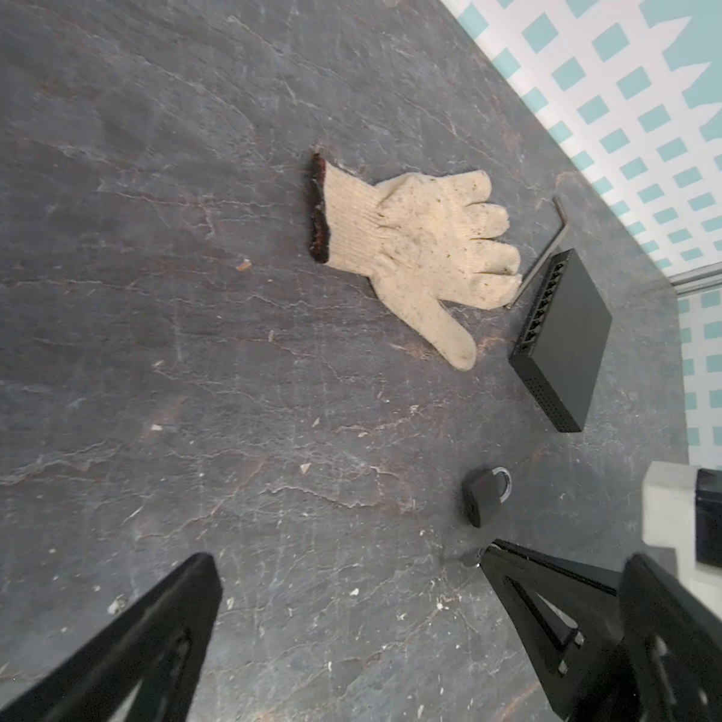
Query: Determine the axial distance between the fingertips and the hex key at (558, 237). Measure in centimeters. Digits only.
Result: 40.6
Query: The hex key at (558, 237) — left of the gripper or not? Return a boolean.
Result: False
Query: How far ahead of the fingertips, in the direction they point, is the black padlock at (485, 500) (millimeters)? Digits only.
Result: 165
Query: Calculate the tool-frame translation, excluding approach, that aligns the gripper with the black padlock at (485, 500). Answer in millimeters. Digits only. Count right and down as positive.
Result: (55, 147)
